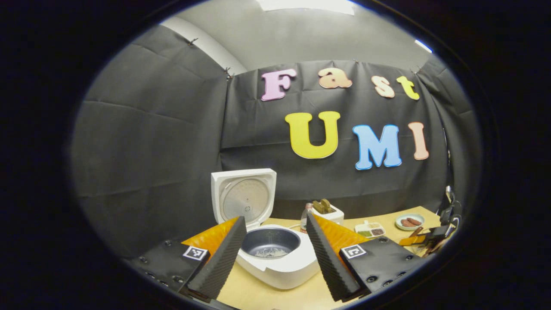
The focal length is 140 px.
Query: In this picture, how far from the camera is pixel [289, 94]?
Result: Approximately 92 cm
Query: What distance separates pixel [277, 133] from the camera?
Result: Approximately 90 cm
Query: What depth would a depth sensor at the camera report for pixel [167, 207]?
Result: Approximately 50 cm
